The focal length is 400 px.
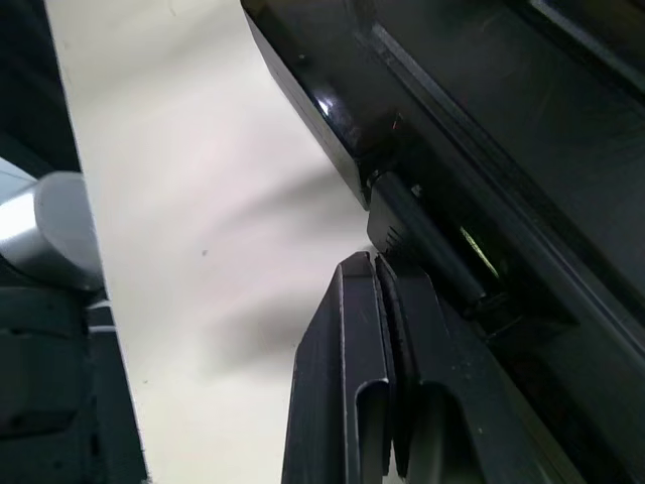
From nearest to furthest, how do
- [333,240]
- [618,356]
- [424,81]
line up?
[618,356]
[424,81]
[333,240]

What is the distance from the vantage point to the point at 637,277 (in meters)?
0.06

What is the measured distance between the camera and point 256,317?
0.383 feet

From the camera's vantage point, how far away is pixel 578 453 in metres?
0.07

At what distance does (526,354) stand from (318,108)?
0.218ft

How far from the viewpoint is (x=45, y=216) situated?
11.64 inches

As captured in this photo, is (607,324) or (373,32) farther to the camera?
(373,32)

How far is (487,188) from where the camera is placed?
2.82 inches

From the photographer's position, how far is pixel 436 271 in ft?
0.25

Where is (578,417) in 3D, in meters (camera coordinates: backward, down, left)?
(-0.065, 0.029, -0.044)

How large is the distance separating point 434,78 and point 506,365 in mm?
59

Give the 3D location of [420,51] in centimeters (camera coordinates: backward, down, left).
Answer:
(-8.6, -4.1, -2.3)

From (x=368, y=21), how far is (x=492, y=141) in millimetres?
44

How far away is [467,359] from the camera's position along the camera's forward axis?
0.06 metres

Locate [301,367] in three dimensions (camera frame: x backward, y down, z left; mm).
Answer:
(-65, 21, 3)

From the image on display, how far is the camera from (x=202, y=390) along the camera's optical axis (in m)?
0.11

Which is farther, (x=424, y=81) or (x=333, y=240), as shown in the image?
(x=333, y=240)

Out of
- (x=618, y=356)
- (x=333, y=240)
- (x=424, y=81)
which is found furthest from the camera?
(x=333, y=240)

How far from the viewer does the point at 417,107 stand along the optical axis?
82 millimetres

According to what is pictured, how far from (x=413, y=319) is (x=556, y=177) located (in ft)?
0.12

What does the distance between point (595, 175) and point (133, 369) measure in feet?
0.41

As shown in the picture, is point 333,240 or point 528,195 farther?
point 333,240

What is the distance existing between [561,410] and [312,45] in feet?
0.30
